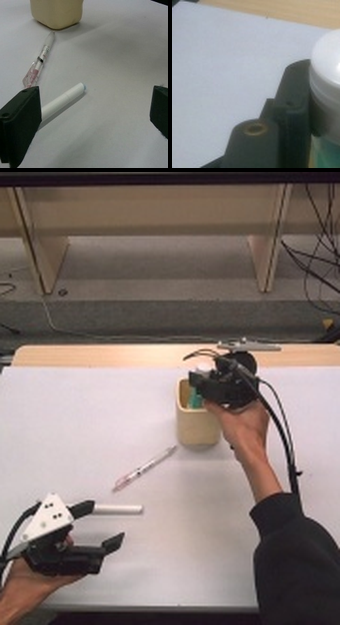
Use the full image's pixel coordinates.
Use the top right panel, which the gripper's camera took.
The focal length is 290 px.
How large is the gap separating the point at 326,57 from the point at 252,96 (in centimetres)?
24.8

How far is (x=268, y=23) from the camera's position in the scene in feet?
1.315

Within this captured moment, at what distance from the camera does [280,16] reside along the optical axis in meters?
0.432

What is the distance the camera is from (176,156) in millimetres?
316

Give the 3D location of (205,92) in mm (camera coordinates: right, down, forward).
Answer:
(-57, 9, 359)

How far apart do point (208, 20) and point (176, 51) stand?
0.068 meters

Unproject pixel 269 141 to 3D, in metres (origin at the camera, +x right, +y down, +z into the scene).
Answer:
(0.003, 0.013, 0.067)

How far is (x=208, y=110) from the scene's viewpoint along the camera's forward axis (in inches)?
13.32

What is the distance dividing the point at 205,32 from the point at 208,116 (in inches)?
6.07

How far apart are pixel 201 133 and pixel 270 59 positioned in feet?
0.371

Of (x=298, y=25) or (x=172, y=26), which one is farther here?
(x=172, y=26)

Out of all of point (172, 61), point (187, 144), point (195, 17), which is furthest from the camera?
point (195, 17)

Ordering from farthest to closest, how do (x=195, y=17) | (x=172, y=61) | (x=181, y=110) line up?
(x=195, y=17), (x=172, y=61), (x=181, y=110)

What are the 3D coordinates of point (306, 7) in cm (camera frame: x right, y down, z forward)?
(7.6, -11.7, 42.2)

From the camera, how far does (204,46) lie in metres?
0.418

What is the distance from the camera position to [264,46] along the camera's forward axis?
0.372 m

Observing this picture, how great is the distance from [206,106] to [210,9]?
0.196m

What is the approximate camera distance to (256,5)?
18.57 inches

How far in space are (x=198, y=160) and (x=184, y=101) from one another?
8.6cm

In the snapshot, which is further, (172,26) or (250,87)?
(172,26)

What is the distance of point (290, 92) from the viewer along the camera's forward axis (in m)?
0.084

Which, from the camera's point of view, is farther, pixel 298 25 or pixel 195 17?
pixel 195 17

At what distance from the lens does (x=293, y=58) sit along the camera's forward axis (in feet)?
1.114
